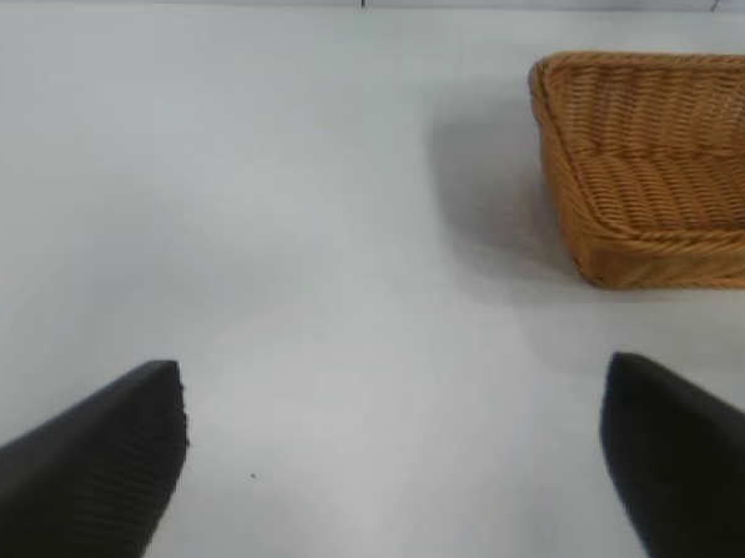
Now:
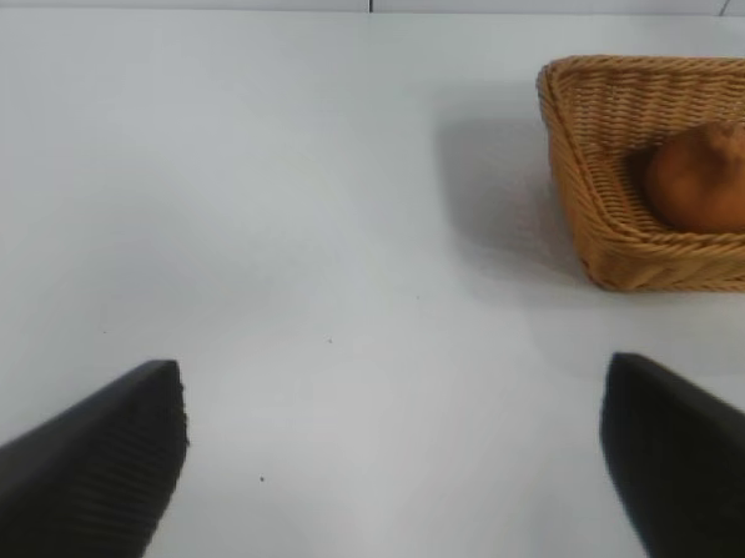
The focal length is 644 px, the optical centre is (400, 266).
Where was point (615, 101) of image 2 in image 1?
[607, 98]
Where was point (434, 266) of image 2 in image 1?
[426, 264]
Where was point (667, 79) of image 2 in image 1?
[658, 75]
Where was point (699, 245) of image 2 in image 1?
[689, 242]
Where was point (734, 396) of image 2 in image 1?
[724, 392]
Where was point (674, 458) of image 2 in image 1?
on the gripper
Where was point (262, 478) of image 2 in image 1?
[254, 475]
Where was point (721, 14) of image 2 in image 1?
[713, 10]
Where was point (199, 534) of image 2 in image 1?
[191, 535]
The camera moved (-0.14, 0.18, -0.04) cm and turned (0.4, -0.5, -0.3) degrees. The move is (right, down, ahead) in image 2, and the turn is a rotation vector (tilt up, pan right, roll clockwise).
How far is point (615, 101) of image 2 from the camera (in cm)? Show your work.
Match in image 1: (607, 98)
Lens distortion: small
Without the rotation = (607, 98) rotated by (-0.4, 0.5, 0.3) degrees = (614, 103)
Parallax in y = 103 - 101 = 2 px, too small to triangulate
Estimated depth ~ 51.0 cm
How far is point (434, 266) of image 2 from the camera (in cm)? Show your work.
Match in image 1: (426, 264)
Lens distortion: small
Without the rotation = (426, 264) rotated by (-0.4, 0.5, 0.3) degrees = (432, 269)
Parallax in y = 269 - 266 = 3 px, too small to triangulate
Estimated depth ~ 46.8 cm
